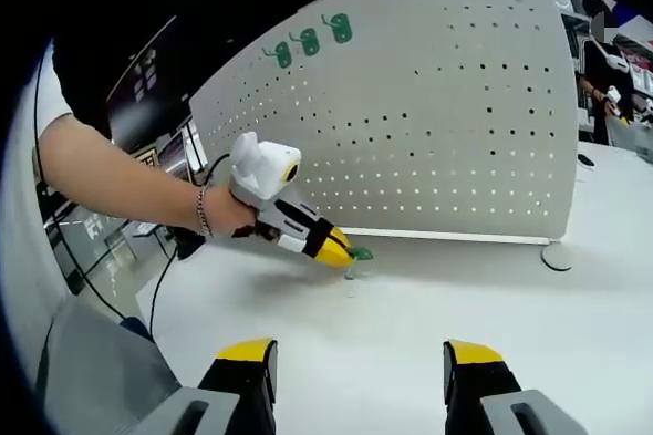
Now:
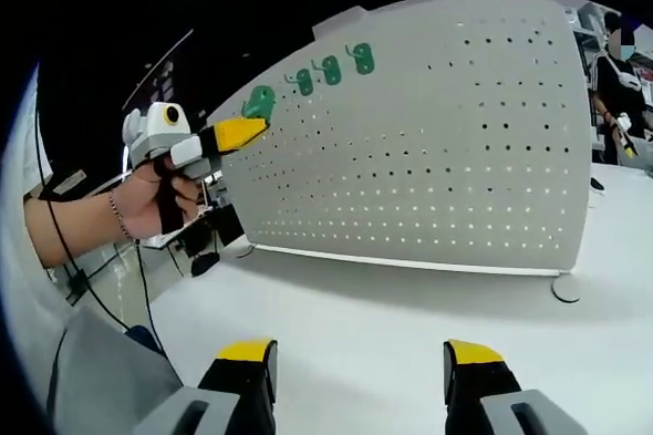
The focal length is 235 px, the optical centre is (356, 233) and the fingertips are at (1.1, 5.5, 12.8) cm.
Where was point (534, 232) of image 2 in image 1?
[520, 198]
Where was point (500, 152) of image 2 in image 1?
[482, 114]
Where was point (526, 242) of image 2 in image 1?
[513, 208]
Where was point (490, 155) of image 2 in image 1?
[471, 117]
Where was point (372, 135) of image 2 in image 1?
[350, 102]
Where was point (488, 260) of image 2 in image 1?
[474, 227]
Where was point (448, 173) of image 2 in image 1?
[429, 136]
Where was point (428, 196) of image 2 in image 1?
[407, 161]
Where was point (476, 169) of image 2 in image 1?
[457, 132]
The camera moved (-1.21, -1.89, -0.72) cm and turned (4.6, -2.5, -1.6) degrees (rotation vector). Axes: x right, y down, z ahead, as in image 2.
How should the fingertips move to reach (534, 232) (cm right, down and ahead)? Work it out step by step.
In image 1: (520, 198)
Lens distortion: too large to triangulate
Estimated depth ~ 24.2 cm
Right of the camera ~ 23.2 cm
Down from the camera ~ 0.0 cm
From the fingertips = (right, down, depth) - fingertips = (23.2, 0.0, 24.2) - (1.1, 5.5, 12.8) = (22.1, -5.5, 11.4) cm
Between the fingers? no
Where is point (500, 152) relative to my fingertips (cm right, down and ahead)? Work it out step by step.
In image 1: (482, 114)
Lens distortion: too large to triangulate
Estimated depth ~ 22.3 cm
Right of the camera ~ 16.8 cm
Down from the camera ~ -9.4 cm
From the fingertips = (right, down, depth) - fingertips = (16.8, -9.4, 22.3) - (1.1, 5.5, 12.8) = (15.7, -14.9, 9.5) cm
Between the fingers? no
